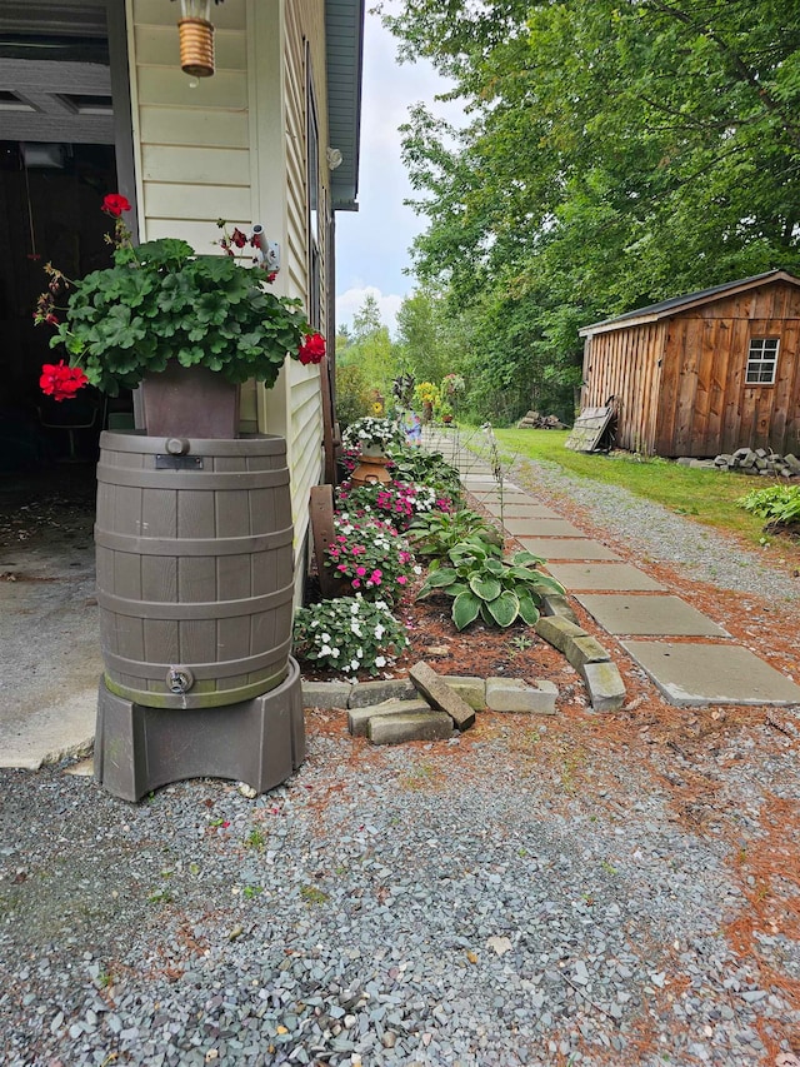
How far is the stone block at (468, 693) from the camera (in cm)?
237.7
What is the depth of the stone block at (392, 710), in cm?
217.8
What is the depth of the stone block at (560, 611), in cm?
324.0
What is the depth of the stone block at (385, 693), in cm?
231.1
